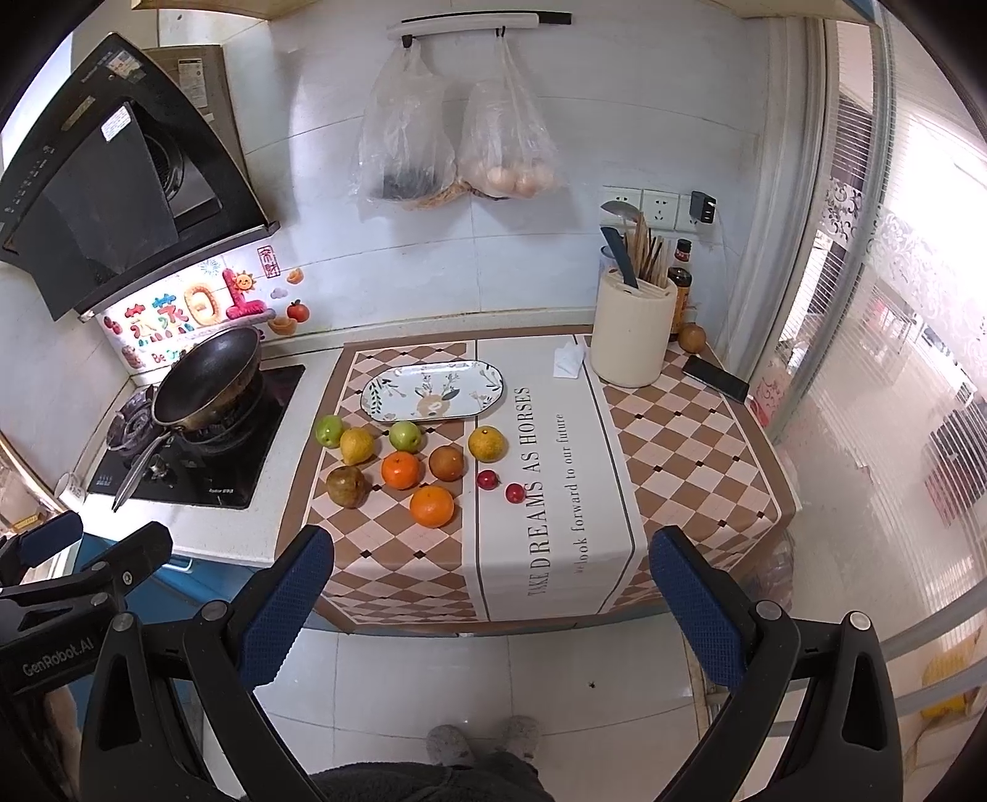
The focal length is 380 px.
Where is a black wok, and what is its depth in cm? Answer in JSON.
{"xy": [214, 374], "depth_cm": 73.2}
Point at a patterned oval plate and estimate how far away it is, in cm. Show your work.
Position in the image: (443, 391)
Edge pixels: (361, 397), (503, 386)
Size in the image = sqrt((503 - 361)^2 + (397 - 386)^2) = 142 px
Actual size: about 28.0 cm
Distance = focal length * actual size / size in the image = 380 * 28.0 / 142 = 74.9 cm
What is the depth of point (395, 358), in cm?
83.2
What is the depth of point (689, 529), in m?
0.506
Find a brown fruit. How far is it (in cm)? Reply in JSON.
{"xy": [344, 483], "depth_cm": 54.0}
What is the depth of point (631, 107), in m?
0.499
